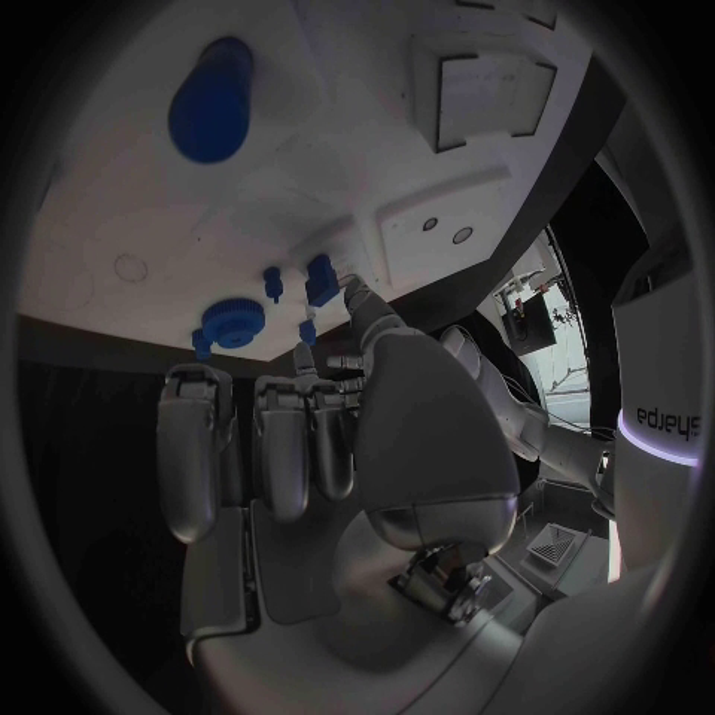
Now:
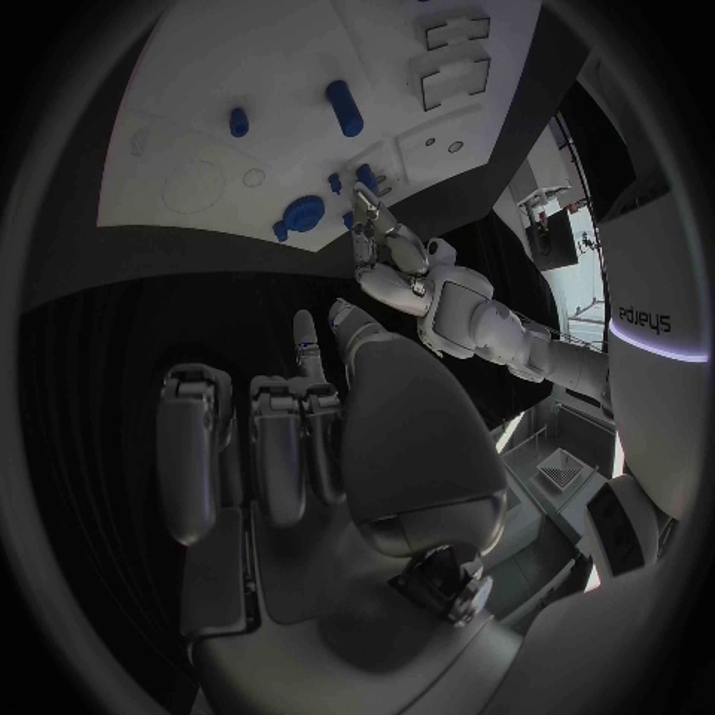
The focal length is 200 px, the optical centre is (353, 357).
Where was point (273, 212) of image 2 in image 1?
[184, 316]
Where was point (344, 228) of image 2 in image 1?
[303, 338]
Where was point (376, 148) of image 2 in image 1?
[343, 227]
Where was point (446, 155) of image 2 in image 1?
[447, 247]
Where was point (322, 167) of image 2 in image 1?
[246, 256]
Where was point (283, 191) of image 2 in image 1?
[189, 291]
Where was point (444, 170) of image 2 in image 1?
[440, 268]
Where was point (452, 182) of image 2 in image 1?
[445, 282]
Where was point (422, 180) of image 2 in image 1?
[410, 282]
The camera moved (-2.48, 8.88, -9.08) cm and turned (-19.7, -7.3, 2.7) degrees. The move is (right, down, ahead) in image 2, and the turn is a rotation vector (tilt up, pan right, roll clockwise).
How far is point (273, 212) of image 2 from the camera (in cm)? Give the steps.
Match in image 1: (184, 316)
Lens distortion: too large to triangulate
Estimated depth ≈ 23.0 cm
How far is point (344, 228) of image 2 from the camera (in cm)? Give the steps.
Match in image 1: (303, 338)
Lens distortion: too large to triangulate
Estimated depth ≈ 37.6 cm
